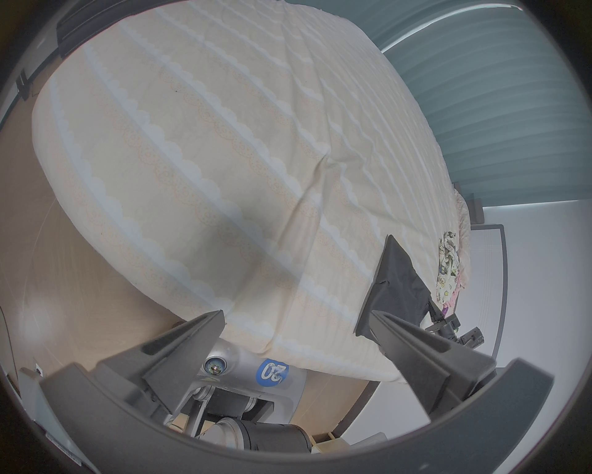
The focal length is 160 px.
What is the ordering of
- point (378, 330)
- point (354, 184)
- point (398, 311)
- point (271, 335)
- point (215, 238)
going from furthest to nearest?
point (398, 311) > point (354, 184) > point (271, 335) > point (215, 238) > point (378, 330)

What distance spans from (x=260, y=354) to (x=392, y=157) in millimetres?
478

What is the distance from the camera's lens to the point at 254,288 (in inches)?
6.32

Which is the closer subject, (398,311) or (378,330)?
(378,330)

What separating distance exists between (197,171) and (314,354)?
10.72 inches

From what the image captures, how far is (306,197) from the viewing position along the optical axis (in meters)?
0.193

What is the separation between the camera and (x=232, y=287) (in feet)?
0.491

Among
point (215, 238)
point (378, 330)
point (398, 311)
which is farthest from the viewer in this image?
point (398, 311)

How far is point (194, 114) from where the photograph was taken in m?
0.129

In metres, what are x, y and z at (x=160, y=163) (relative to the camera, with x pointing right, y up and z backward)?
(-0.127, 0.069, -0.115)

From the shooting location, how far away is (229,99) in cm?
14.8

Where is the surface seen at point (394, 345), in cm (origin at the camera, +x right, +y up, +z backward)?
(4.9, -5.4, -6.1)

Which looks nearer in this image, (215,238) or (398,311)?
(215,238)

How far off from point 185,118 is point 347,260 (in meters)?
0.273

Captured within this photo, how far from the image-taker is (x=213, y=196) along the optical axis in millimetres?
143

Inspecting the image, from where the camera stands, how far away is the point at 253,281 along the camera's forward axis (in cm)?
16.0

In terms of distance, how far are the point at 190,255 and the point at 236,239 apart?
4.7 centimetres

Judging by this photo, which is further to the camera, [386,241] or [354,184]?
[386,241]

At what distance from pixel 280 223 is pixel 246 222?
0.038 m

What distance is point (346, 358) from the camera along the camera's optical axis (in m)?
0.233

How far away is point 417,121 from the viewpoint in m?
0.568

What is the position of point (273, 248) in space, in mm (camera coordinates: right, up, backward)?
(-24, -13, -173)

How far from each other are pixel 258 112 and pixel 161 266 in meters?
0.205
